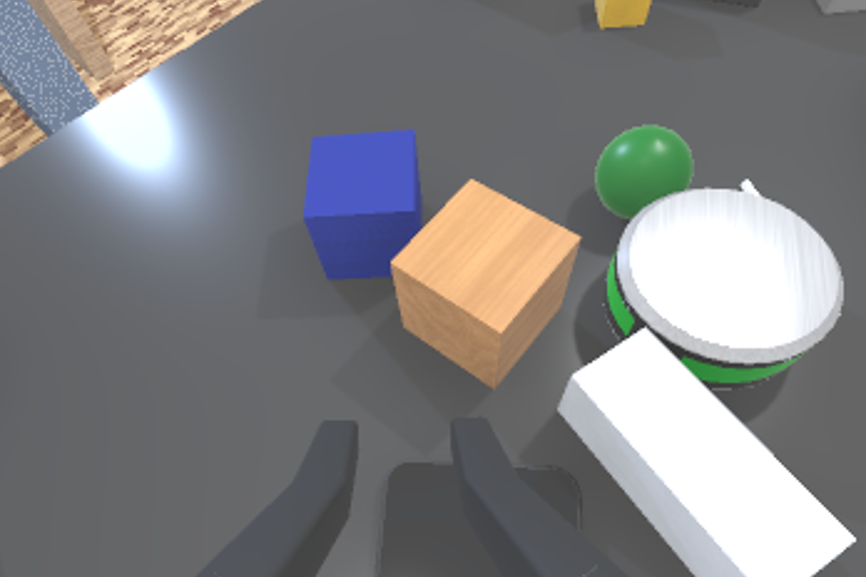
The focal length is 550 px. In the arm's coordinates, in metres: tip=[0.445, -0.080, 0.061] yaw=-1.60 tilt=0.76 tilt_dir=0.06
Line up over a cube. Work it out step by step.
Cube: pixel (484, 279)
Going straight down, the gripper lands at: (427, 506)
Gap right in the picture ≈ 0.028 m
Gap up in the picture ≈ 0.074 m
Picture right, in the arm's axes = (cos(yaw), sin(yaw)) = (cos(-1.60), sin(-1.60)) = (-0.029, -1.000)
Picture up, in the arm's axes = (-sin(yaw), cos(yaw)) = (1.000, -0.029)
Move = gap right × picture right + gap up × picture up = 0.028 × (-0.029, -1.000) + 0.074 × (1.000, -0.029) = (0.073, -0.030) m
Target = tip + move = (0.445, -0.080) + (0.073, -0.030) = (0.518, -0.110) m
Distance to move = √(0.073² + (-0.030)²) = 0.079 m
Lined up already (within 0.02 m)? 0.079 ≥ 0.02, so no
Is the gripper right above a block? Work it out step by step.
Block: pixel (700, 476)
Going straight down, the gripper lands at: (427, 506)
Gap right in the picture ≈ 0.093 m
Gap up in the picture ≈ 0.001 m
Picture right, in the arm's axes = (cos(yaw), sin(yaw)) = (cos(-1.60), sin(-1.60)) = (-0.029, -1.000)
Picture up, in the arm's axes = (-sin(yaw), cos(yaw)) = (1.000, -0.029)
Move = gap right × picture right + gap up × picture up = 0.093 × (-0.029, -1.000) + 0.001 × (1.000, -0.029) = (-0.002, -0.093) m
Target = tip + move = (0.445, -0.080) + (-0.002, -0.093) = (0.443, -0.173) m
Distance to move = √((-0.002)² + (-0.093)²) = 0.093 m
Lined up (within 0.02 m)? 0.093 ≥ 0.02, so no
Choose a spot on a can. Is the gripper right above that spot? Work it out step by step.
Can: pixel (725, 284)
Going straight down, the gripper lands at: (427, 506)
Gap right in the picture ≈ 0.122 m
Gap up in the picture ≈ 0.075 m
Picture right, in the arm's axes = (cos(yaw), sin(yaw)) = (cos(-1.60), sin(-1.60)) = (-0.029, -1.000)
Picture up, in the arm's axes = (-sin(yaw), cos(yaw)) = (1.000, -0.029)
Move = gap right × picture right + gap up × picture up = 0.122 × (-0.029, -1.000) + 0.075 × (1.000, -0.029) = (0.071, -0.124) m
Target = tip + move = (0.445, -0.080) + (0.071, -0.124) = (0.516, -0.204) m
Distance to move = √(0.071² + (-0.124)²) = 0.143 m
Lined up (within 0.02 m)? 0.143 ≥ 0.02, so no
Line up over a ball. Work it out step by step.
Ball: pixel (643, 170)
Going straight down, the gripper lands at: (427, 506)
Gap right in the picture ≈ 0.103 m
Gap up in the picture ≈ 0.135 m
Picture right, in the arm's axes = (cos(yaw), sin(yaw)) = (cos(-1.60), sin(-1.60)) = (-0.029, -1.000)
Picture up, in the arm's axes = (-sin(yaw), cos(yaw)) = (1.000, -0.029)
Move = gap right × picture right + gap up × picture up = 0.103 × (-0.029, -1.000) + 0.135 × (1.000, -0.029) = (0.132, -0.107) m
Target = tip + move = (0.445, -0.080) + (0.132, -0.107) = (0.577, -0.187) m
Distance to move = √(0.132² + (-0.107)²) = 0.170 m
Lined up already (within 0.02 m)? 0.170 ≥ 0.02, so no
